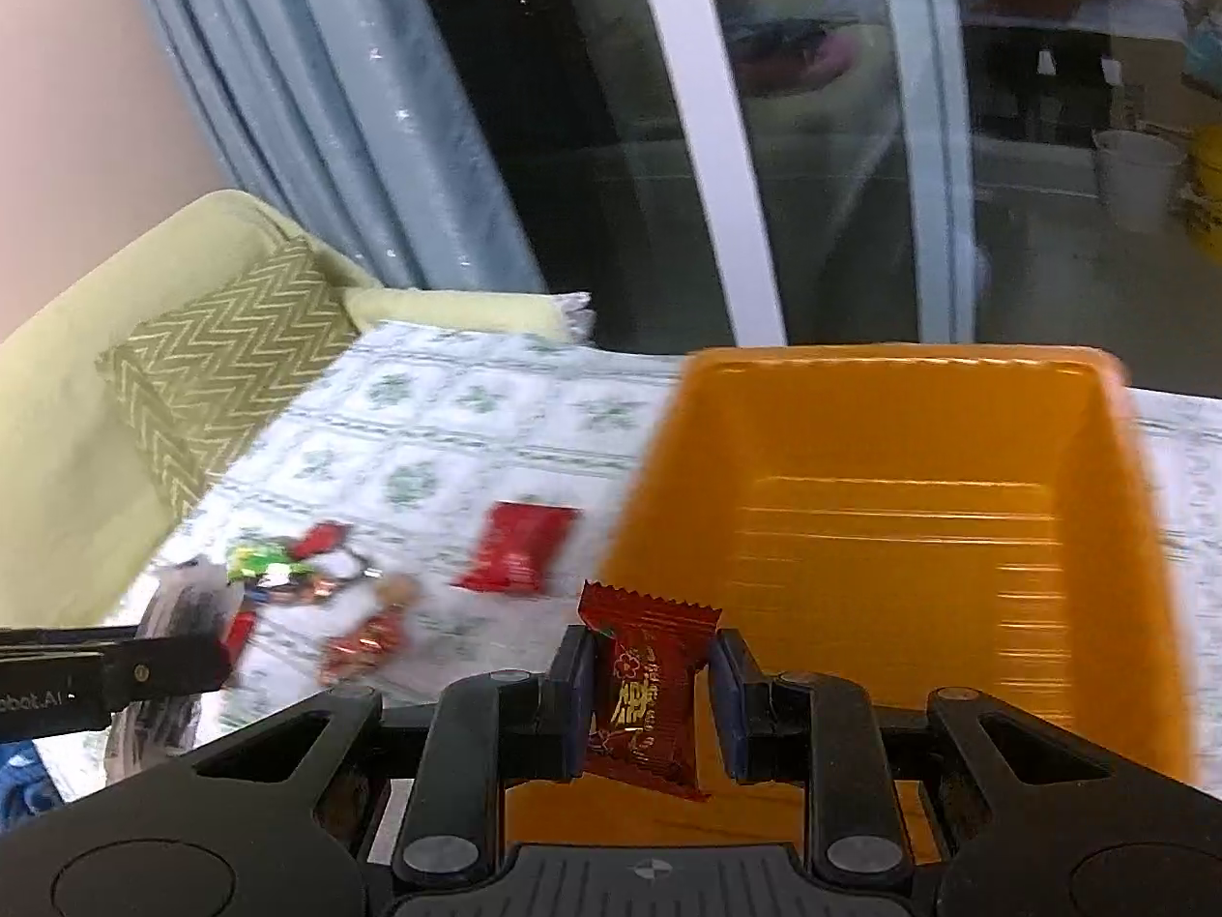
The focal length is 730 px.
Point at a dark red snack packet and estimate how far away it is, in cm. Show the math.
Position in the image: (651, 648)
Edge pixels: (638, 785), (650, 597)
Apparent size = √((650 − 638)² + (785 − 597)²) = 188 px
Real size ≈ 3.7 cm
Depth = focal length × real size ÷ apparent size = 730 × 3.7 ÷ 188 = 14.4 cm
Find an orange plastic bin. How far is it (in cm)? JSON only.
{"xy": [903, 521], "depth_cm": 34.1}
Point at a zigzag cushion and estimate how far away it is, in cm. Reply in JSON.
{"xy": [199, 377], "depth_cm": 93.1}
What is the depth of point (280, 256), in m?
1.094
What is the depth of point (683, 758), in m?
0.129
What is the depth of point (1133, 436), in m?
0.254
